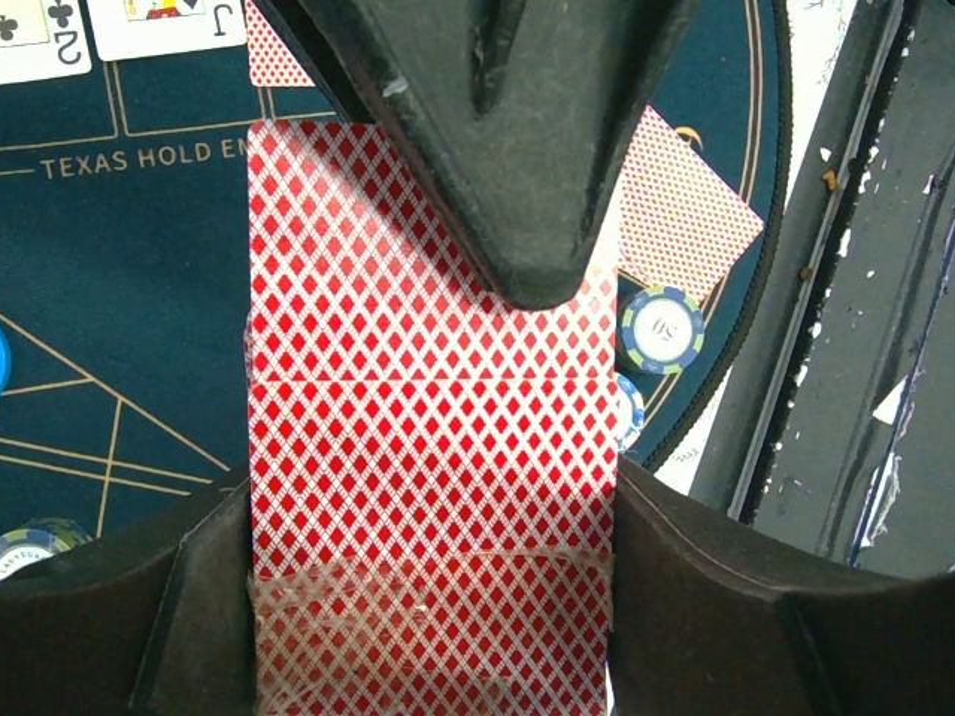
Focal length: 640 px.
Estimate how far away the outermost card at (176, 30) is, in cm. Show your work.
Actual span ≈ 6.4 cm
Endpoints: (93, 30), (245, 30)
Span in the image = 245 - 93 = 152 px
Distance from the camera = focal length × actual span / span in the image = 640 × 6.4 / 152 = 26.9 cm
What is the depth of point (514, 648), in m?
0.11
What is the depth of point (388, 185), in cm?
10.3
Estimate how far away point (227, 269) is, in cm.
28.3
